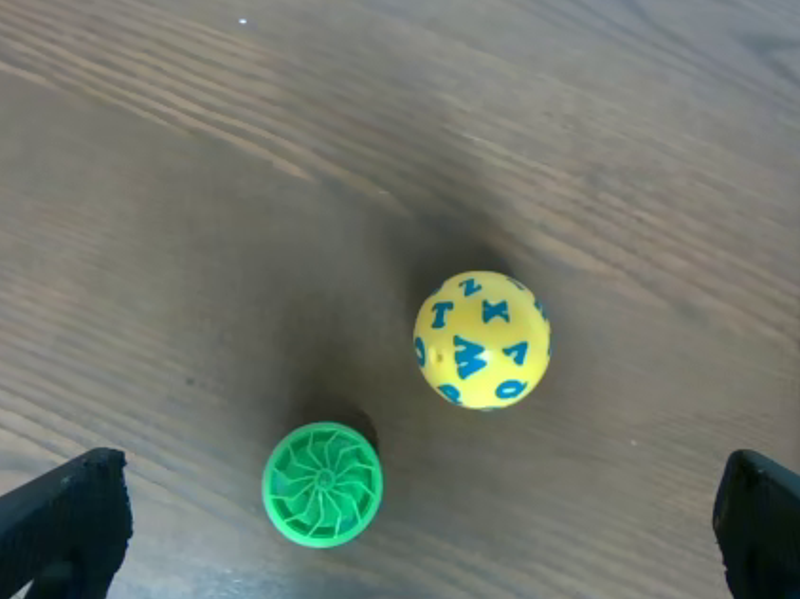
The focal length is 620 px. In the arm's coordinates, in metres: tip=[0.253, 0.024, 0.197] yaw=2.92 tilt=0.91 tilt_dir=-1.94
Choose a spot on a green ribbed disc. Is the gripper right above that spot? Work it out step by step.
Green ribbed disc: pixel (323, 480)
Where the gripper would land: (329, 529)
Gap right in the image ≈ -0.004 m
Gap up in the image ≈ 0.020 m
Image right, in the arm's axes = (cos(yaw), sin(yaw)) = (cos(2.92), sin(2.92)) = (-0.976, 0.220)
Image up, in the arm's axes = (-sin(yaw), cos(yaw)) = (-0.220, -0.976)
Move = gap right × image right + gap up × image up = -0.004 × (-0.976, 0.220) + 0.020 × (-0.220, -0.976) = (0.000, -0.020) m
Target = tip + move = (0.253, 0.024) + (0.000, -0.020) = (0.253, 0.004) m
Length of the move = √(0.000² + (-0.020)²) = 0.02000 m
Lined up (within 0.02 m)? 0.02000 ≥ 0.02, so no
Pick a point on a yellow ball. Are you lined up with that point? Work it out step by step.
Yellow ball: pixel (482, 330)
Where the gripper would land: (329, 529)
Gap right in the image ≈ 0.057 m
Gap up in the image ≈ 0.078 m
Image right, in the arm's axes = (cos(yaw), sin(yaw)) = (cos(2.92), sin(2.92)) = (-0.976, 0.220)
Image up, in the arm's axes = (-sin(yaw), cos(yaw)) = (-0.220, -0.976)
Move = gap right × image right + gap up × image up = 0.057 × (-0.976, 0.220) + 0.078 × (-0.220, -0.976) = (-0.073, -0.064) m
Target = tip + move = (0.253, 0.024) + (-0.073, -0.064) = (0.180, -0.040) m
Length of the move = √((-0.073)² + (-0.064)²) = 0.097 m
Lined up (within 0.02 m)? 0.097 ≥ 0.02, so no
